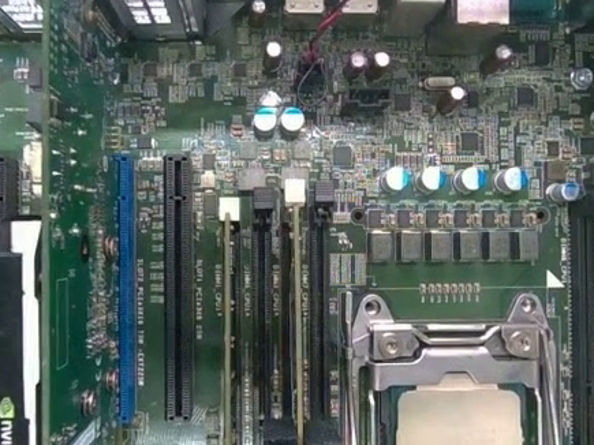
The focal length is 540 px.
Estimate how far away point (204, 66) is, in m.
0.192
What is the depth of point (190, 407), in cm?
18.5
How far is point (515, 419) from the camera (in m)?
0.184
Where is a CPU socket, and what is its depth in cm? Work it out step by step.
Location: (459, 433)
Opposite edges: (343, 405), (556, 407)
Apparent span = sqrt((556 - 343)^2 + (407 - 405)^2) = 213 px
Actual span ≈ 7.5 cm
Distance from the camera = focal length * actual span / apparent span = 540 * 7.5 / 213 = 19.0 cm
